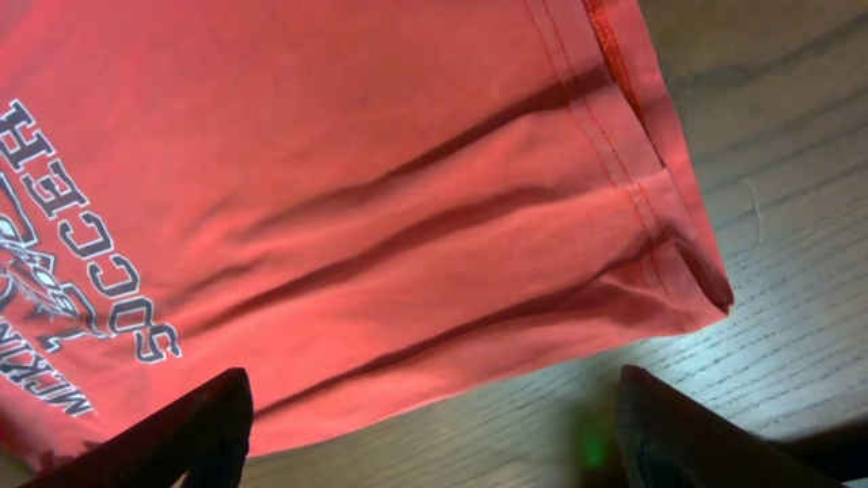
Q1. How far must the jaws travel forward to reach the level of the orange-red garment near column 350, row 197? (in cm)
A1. 15.3 cm

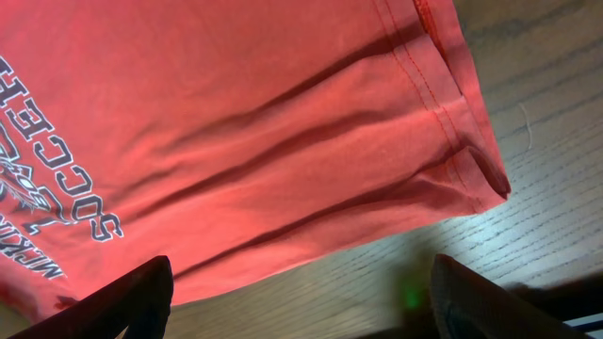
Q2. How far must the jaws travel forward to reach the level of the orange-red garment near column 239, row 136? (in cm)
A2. 15.2 cm

